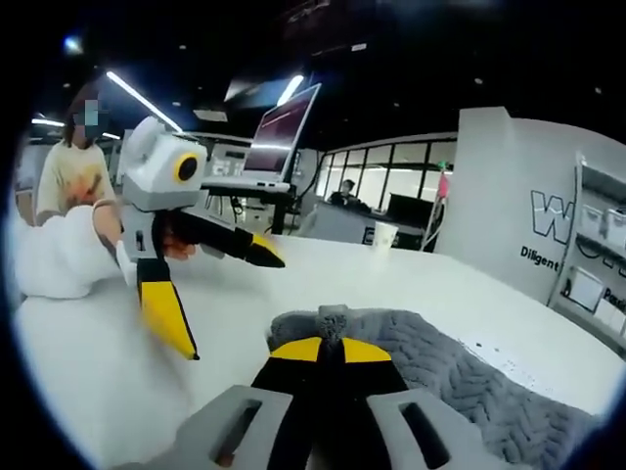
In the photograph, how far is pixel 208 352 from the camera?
13.3cm

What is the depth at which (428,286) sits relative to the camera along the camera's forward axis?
408mm

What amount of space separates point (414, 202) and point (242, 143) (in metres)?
4.759

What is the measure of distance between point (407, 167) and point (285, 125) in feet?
12.827

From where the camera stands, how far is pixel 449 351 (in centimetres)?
14.4

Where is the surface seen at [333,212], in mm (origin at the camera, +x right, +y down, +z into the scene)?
(107, -412, 2645)

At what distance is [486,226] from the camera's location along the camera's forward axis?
1.872m

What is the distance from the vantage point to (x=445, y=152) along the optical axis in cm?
289.5

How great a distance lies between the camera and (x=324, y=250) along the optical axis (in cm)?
51.9

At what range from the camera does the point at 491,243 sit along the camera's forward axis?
182.4 centimetres

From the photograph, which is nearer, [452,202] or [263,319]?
[263,319]

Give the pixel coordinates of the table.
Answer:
(87, 382)

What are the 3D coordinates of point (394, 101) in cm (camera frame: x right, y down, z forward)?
(112.8, -231.9, 261.6)

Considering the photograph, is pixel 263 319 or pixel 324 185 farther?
pixel 324 185

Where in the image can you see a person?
(68, 166)

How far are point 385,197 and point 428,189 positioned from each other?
112.3 centimetres

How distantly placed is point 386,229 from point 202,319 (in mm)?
534

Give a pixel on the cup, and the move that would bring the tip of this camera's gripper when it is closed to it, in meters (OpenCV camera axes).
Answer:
(385, 235), offset (0.169, -0.083, 0.464)

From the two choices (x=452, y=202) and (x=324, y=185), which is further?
(x=324, y=185)

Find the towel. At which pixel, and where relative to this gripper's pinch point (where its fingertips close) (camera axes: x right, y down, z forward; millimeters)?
(461, 372), offset (107, 55, -3)

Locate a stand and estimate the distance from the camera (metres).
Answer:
(281, 211), 0.594 metres

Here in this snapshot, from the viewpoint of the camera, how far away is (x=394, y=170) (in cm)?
401.3
